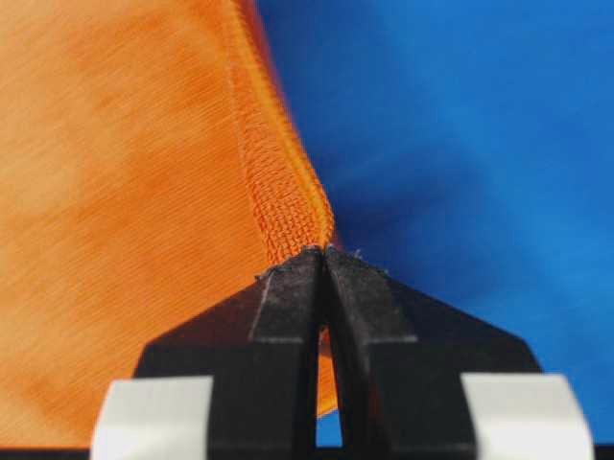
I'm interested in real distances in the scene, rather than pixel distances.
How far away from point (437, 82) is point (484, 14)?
0.036 m

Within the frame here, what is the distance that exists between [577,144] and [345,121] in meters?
0.089

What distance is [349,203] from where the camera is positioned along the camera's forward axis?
242 millimetres

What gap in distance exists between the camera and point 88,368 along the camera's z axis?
9.15 inches

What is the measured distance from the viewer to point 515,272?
9.04 inches

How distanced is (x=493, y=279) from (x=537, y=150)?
54mm

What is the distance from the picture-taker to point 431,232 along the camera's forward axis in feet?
0.775

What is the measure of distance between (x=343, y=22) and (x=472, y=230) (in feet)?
0.339

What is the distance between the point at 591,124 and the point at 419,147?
6.6 centimetres

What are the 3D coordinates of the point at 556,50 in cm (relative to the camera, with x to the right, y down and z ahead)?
(10.1, -7.6, 24.9)

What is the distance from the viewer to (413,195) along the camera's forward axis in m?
0.240

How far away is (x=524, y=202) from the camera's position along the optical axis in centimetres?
23.6

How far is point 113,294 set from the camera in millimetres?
237

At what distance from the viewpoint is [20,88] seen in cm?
25.6

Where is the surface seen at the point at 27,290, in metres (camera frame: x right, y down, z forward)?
(-0.106, 0.020, 0.240)

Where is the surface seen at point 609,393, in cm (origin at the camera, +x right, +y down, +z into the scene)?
(10.7, 5.4, 21.6)

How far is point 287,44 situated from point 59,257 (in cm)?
12.7

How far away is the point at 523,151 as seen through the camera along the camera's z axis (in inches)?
9.46
